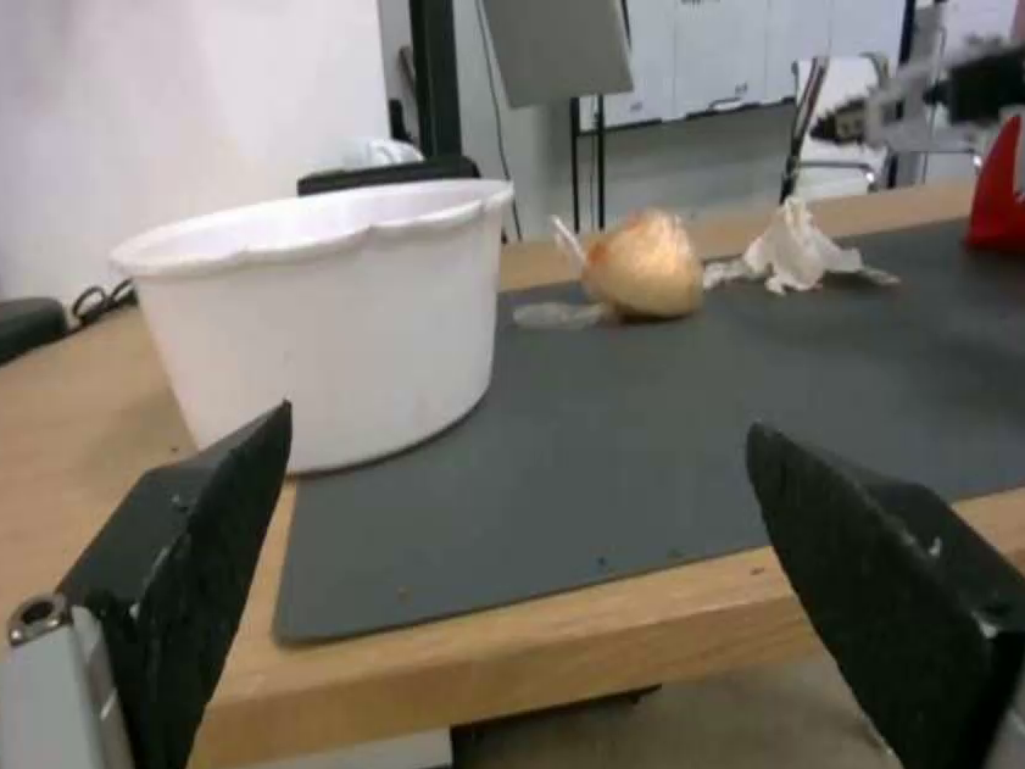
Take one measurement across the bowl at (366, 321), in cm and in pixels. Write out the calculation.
True size ≈ 18.2 cm
Opposite edges: (162, 363), (498, 295)
Size in pixels = √((498 − 162)² + (363 − 295)²) = 343 px
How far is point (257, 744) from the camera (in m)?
0.21
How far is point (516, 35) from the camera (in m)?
1.85
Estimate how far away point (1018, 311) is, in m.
0.40
